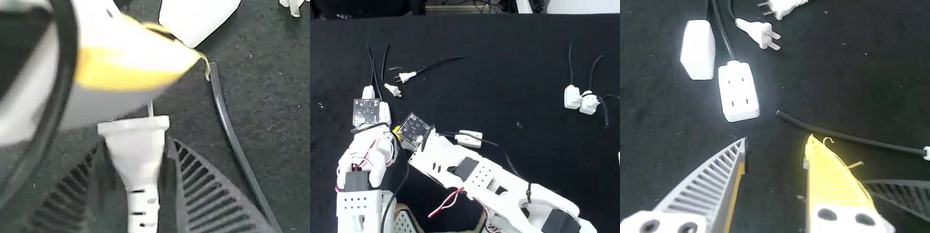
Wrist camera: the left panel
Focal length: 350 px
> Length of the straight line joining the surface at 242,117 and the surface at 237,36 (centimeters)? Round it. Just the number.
5
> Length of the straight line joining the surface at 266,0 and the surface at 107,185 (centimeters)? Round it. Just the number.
18
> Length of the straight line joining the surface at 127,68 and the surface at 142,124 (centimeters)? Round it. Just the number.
4
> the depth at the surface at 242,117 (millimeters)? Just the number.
200
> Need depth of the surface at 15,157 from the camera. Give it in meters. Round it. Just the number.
0.19
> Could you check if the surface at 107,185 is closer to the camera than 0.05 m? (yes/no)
no
